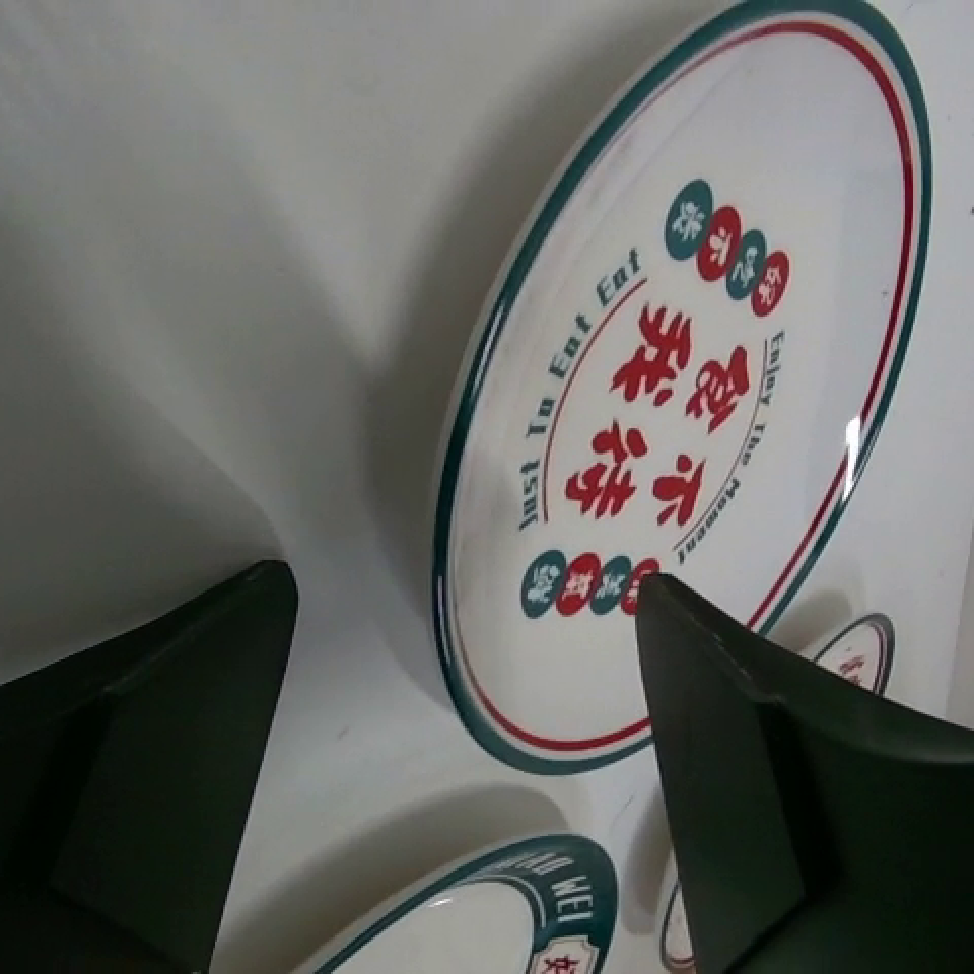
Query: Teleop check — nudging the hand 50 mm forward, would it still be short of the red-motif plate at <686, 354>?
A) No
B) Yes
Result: B
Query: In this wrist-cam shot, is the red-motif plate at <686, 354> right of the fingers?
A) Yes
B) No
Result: A
